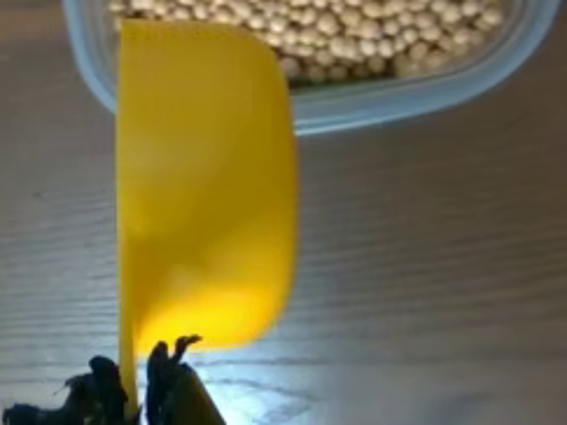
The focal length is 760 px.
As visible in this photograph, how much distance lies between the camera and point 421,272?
35.1cm

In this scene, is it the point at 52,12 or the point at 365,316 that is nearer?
the point at 52,12

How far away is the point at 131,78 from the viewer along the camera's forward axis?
10.3 centimetres

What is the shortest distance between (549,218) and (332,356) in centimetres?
10.9

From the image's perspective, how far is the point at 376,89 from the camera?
262 mm

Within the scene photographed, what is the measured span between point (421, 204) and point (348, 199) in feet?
0.10

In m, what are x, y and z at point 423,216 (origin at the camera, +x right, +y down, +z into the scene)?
(0.057, 0.001, 0.345)

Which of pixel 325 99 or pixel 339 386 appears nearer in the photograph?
pixel 325 99

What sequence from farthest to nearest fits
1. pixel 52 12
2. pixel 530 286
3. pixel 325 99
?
pixel 530 286 > pixel 52 12 > pixel 325 99

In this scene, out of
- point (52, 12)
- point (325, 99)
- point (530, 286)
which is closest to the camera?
point (325, 99)

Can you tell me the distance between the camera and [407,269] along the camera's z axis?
351mm

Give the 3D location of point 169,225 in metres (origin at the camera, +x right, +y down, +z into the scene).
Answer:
(-0.015, 0.002, 0.100)

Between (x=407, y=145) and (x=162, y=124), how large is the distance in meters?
0.25

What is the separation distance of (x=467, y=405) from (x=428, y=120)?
128mm

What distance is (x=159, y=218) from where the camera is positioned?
9.9cm

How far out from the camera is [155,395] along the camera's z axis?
0.274 ft

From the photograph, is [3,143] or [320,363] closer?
[3,143]

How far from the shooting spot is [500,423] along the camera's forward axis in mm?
367

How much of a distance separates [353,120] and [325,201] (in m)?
0.08

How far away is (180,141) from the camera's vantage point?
10.2 cm

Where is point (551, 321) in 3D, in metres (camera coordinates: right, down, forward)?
(0.109, 0.045, 0.355)

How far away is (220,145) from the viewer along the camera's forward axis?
0.340 feet

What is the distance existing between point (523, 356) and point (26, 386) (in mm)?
230
